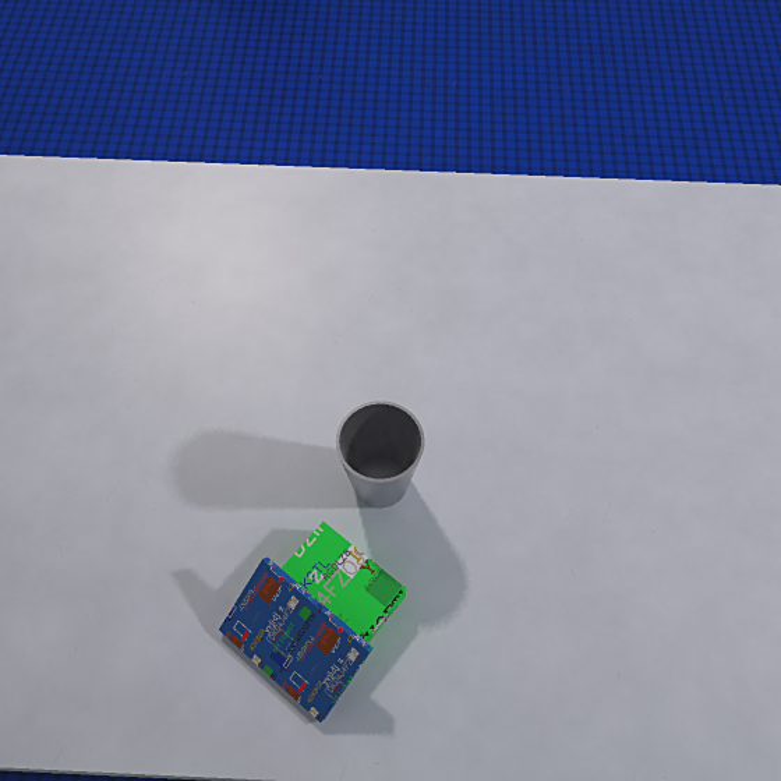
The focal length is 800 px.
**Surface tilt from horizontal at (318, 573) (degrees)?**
0

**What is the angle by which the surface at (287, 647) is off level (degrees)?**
36

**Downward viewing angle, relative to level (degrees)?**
63

